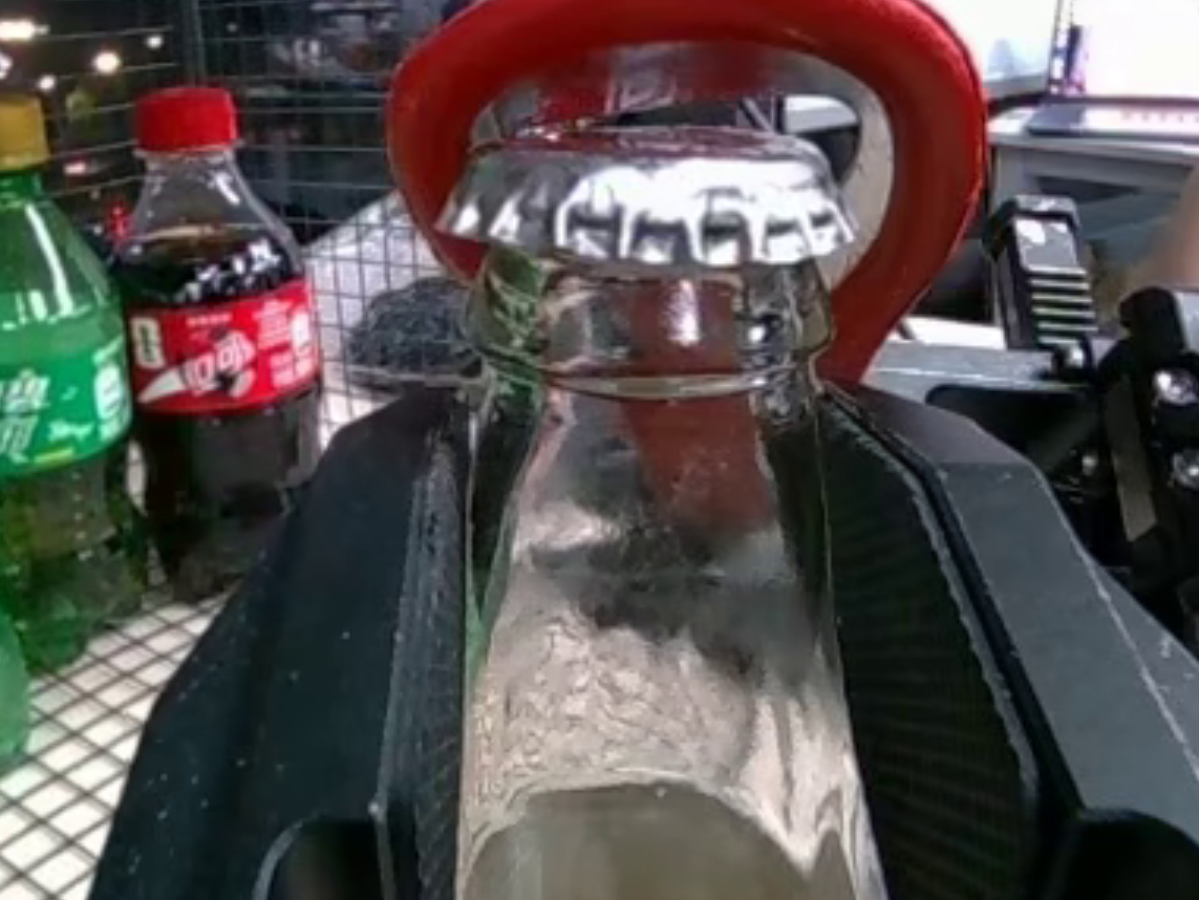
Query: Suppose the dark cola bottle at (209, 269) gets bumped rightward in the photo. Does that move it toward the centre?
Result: Yes
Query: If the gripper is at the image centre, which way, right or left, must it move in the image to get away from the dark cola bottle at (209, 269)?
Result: Right
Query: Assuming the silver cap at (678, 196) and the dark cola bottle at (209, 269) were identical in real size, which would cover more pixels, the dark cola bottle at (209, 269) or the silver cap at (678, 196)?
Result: The silver cap
